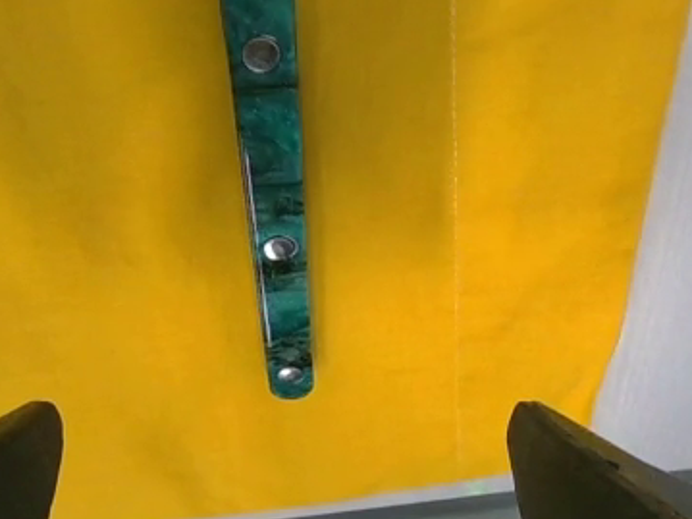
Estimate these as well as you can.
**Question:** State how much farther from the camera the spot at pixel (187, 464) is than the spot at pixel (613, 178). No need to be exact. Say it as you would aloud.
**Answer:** Sixty-one millimetres.

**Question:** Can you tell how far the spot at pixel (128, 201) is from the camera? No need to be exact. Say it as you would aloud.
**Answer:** One hundred fifty-eight millimetres.

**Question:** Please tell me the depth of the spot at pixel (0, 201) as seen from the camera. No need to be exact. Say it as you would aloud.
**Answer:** One hundred fifty-five millimetres.

